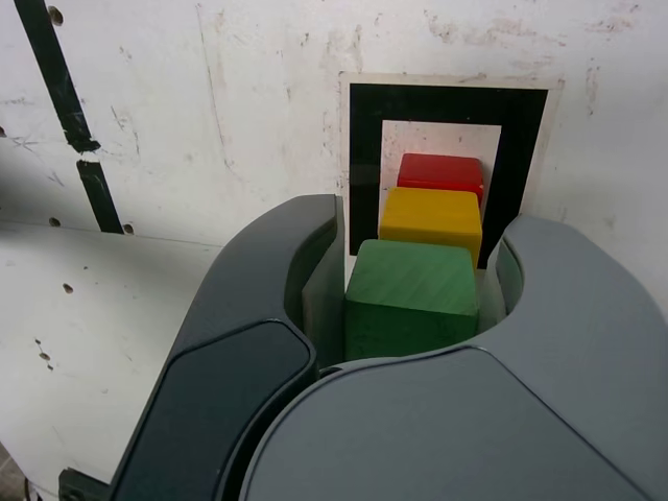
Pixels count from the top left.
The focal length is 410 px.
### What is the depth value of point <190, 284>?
31.1 cm.

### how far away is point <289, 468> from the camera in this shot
That's 5.3 cm.

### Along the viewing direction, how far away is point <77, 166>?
Depth: 27.6 cm.

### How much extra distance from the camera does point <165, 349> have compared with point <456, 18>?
Estimated 17.3 cm.

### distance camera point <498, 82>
It's about 19.4 cm away.

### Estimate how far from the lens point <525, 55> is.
The depth is 18.6 cm.

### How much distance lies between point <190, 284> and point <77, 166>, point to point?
I'd say 11.2 cm.

